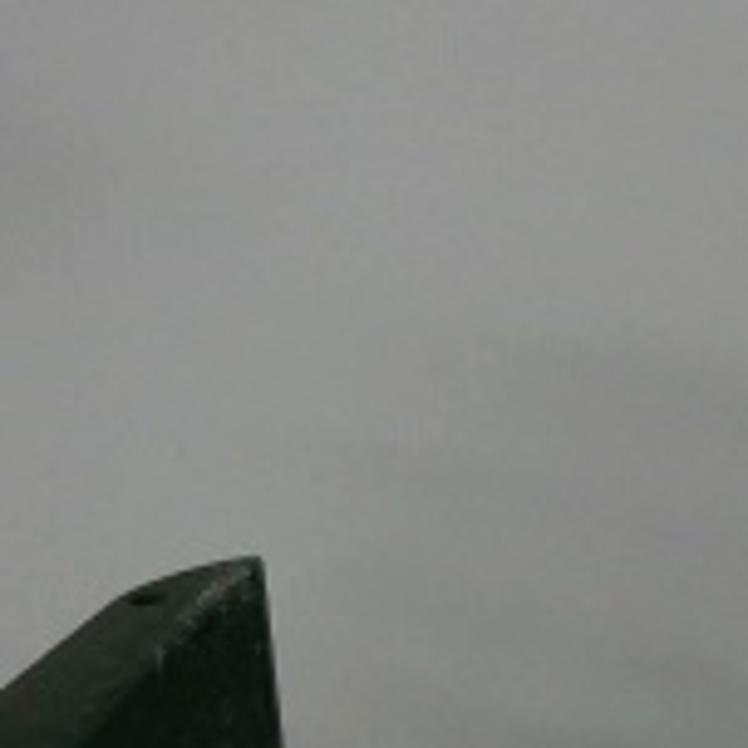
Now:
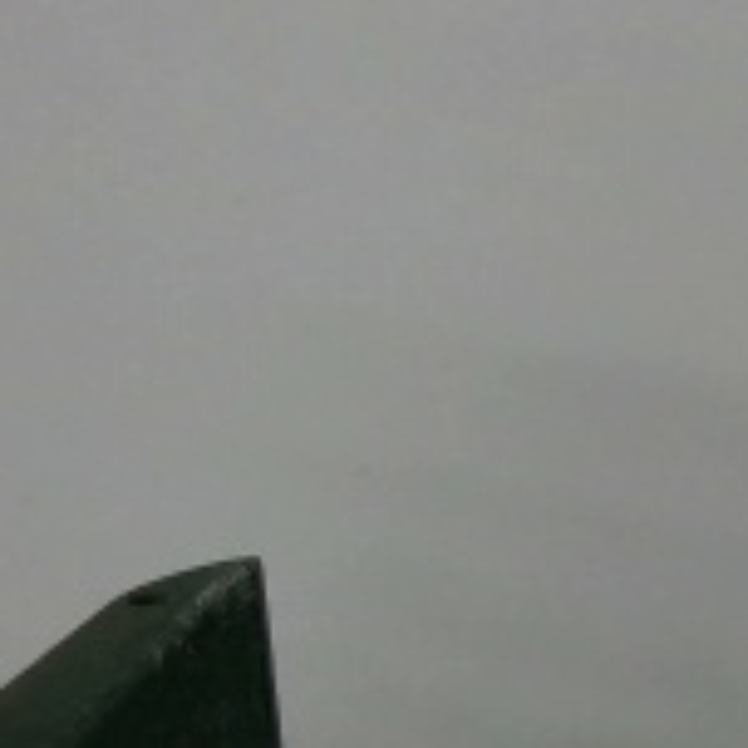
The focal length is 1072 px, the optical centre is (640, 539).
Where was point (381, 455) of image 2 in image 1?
[419, 433]
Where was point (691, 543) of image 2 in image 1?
[730, 530]
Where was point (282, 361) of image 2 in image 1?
[321, 337]
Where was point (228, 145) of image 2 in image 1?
[267, 118]
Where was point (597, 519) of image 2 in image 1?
[636, 503]
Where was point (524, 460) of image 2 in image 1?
[562, 442]
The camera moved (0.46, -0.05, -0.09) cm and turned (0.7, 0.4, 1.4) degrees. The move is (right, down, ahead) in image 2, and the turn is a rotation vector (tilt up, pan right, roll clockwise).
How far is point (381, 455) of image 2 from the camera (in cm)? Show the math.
In image 1: (419, 433)
Lens distortion: small
Without the rotation = (419, 433) rotated by (-0.7, -0.4, -1.4) degrees = (409, 452)
Shift in x = 409 − 381 = 28 px
Pixels from centre = 409 − 640 = -231 px
Depth = (focal length × move right − pixels from centre × move ahead) ÷ shift = (1072 × 0.46 − (-231) × (-0.09)) ÷ 28 = (493.12 − 20.79) ÷ 28 = 472.33 ÷ 28 = 16.9 cm
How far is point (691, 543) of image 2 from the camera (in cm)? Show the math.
In image 1: (730, 530)
Lens distortion: small
Without the rotation = (730, 530) rotated by (-0.7, -0.4, -1.4) degrees = (722, 541)
Shift in x = 722 − 691 = 31 px
Pixels from centre = 722 − 640 = 82 px
Depth = (focal length × move right − pixels from centre × move ahead) ÷ shift = (1072 × 0.46 − 82 × (-0.09)) ÷ 31 = (493.12 − (-7.38)) ÷ 31 = 500.5 ÷ 31 = 16.1 cm
